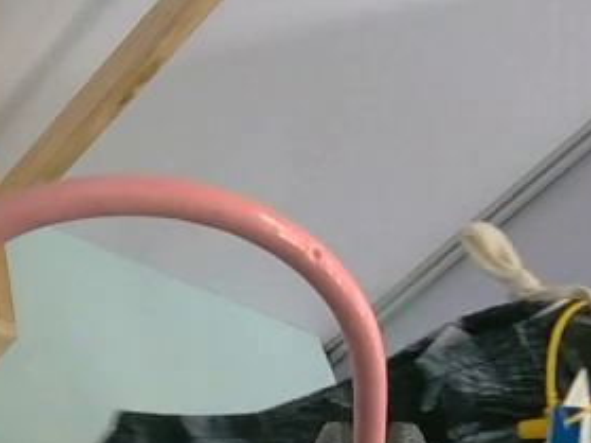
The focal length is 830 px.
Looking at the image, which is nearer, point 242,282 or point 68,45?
point 68,45

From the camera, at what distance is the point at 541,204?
1204 mm

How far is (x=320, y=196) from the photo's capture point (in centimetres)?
109.9

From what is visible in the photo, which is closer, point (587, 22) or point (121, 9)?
point (121, 9)

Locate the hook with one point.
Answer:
[123,208]

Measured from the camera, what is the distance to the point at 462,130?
1097 mm

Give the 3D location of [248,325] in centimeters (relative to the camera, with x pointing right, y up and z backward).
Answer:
(-6.4, -14.8, -117.3)

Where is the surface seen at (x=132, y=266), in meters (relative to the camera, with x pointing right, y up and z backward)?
(-0.201, -0.058, -1.060)

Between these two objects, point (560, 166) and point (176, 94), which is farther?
point (560, 166)

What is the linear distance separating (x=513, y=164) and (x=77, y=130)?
0.660 m

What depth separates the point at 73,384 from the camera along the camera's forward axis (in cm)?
82.9

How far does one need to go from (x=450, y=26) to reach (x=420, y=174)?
0.221 meters

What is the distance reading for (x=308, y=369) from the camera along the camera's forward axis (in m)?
1.208

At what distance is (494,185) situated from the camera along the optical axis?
1.197 m

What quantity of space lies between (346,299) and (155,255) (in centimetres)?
99.2

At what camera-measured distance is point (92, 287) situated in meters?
0.968

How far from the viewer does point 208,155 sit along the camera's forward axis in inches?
39.14

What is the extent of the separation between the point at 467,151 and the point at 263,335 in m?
0.383
